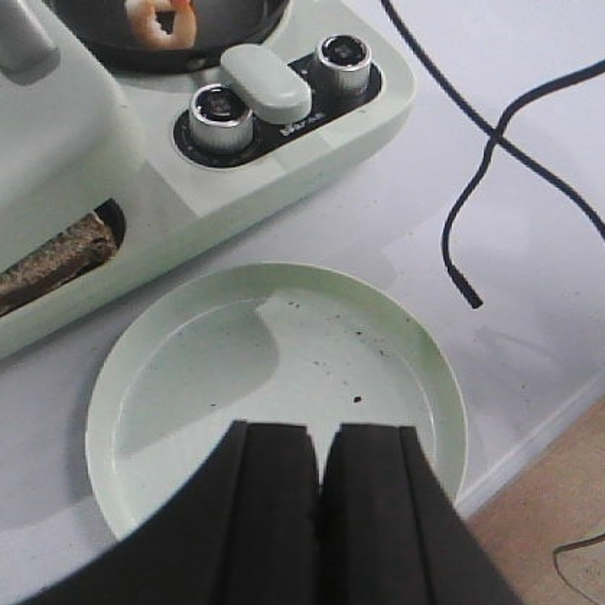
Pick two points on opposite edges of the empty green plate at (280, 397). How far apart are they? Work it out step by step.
Actual span ~ 18.2 cm
Opposite edges: (89, 413), (449, 367)
Span in the image = sqrt((449 - 89)**2 + (413 - 367)**2) = 363 px
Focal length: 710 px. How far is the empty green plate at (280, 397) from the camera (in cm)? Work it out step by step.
Distance = focal length * actual span / span in the image = 710 * 18.2 / 363 = 35.6 cm
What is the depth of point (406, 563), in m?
0.079
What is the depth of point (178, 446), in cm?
35.0
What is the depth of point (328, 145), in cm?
39.5
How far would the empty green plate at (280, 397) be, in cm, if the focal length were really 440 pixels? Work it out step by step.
Distance = focal length * actual span / span in the image = 440 * 18.2 / 363 = 22.1 cm
